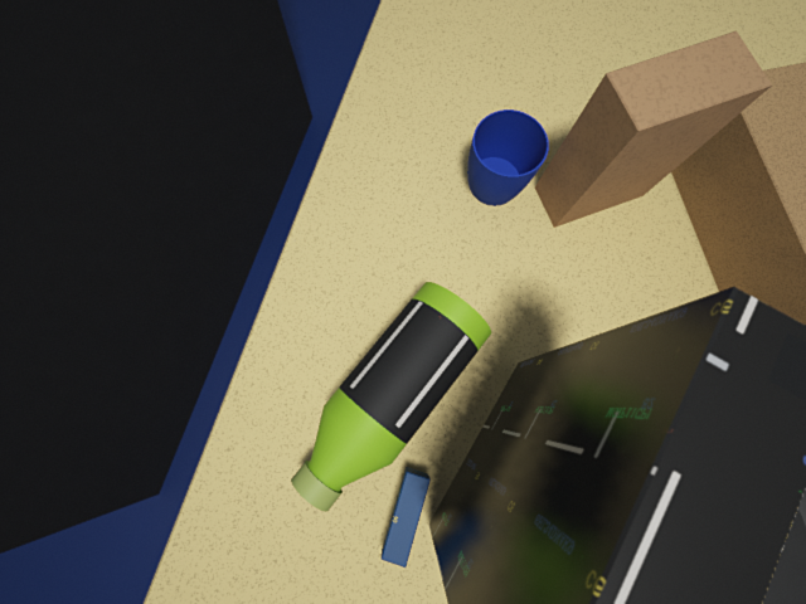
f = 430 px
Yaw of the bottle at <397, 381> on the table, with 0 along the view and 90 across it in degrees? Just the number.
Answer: 37
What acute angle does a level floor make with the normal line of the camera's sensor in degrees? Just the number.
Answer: 77
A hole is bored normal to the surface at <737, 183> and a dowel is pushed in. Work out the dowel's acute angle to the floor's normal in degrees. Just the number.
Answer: 90
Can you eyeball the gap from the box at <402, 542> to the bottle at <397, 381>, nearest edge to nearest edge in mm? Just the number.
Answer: 11
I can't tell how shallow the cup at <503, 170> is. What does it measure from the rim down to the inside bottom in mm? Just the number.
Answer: 51
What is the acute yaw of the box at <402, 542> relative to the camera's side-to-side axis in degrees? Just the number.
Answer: 73
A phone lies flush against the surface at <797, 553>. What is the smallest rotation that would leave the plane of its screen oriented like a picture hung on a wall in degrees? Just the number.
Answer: 90
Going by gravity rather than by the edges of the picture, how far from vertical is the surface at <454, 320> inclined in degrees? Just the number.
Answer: 82
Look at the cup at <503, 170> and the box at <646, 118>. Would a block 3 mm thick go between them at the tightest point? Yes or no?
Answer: yes
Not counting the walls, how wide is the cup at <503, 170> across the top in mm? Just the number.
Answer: 49
